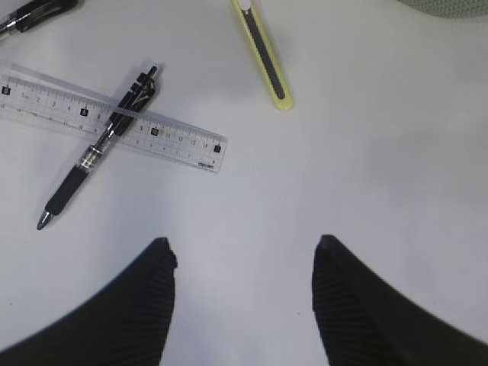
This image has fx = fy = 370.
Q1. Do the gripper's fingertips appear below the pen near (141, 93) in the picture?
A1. yes

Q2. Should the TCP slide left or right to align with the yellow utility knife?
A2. right

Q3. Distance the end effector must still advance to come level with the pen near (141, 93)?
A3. 17.8 cm

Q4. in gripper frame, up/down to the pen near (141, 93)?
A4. up: 0.9 cm

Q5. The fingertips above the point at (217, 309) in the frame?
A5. yes

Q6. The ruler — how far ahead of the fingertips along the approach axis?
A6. 15.9 cm

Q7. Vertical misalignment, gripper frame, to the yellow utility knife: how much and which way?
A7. up: 3.9 cm

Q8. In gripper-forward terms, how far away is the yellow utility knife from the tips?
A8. 20.1 cm

